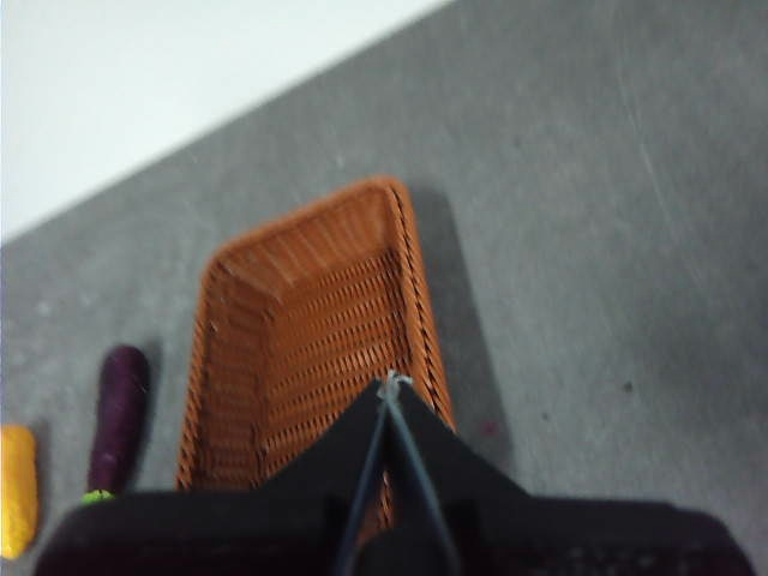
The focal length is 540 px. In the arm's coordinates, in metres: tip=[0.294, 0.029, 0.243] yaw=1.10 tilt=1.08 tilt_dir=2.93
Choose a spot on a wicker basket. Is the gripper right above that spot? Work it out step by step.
Wicker basket: at (313, 306)
Going straight down, the gripper lands at: (570, 565)
Error right in the image ~ -0.170 m
Error up in the image ~ 0.203 m
Image right, in the arm's axes = (cos(yaw), sin(yaw)) = (cos(1.10), sin(1.10)) = (0.454, 0.891)
Image up, in the arm's axes = (-sin(yaw), cos(yaw)) = (-0.891, 0.454)
Move = error right * image right + error up * image up = -0.170 * (0.454, 0.891) + 0.203 * (-0.891, 0.454) = (-0.258, -0.059) m
New position = tip + move = (0.294, 0.029) + (-0.258, -0.059) = (0.036, -0.030) m
Distance to move = sqrt((-0.258)**2 + (-0.059)**2) = 0.265 m
Lined up (within 0.02 m)? 0.265 >= 0.02, so no
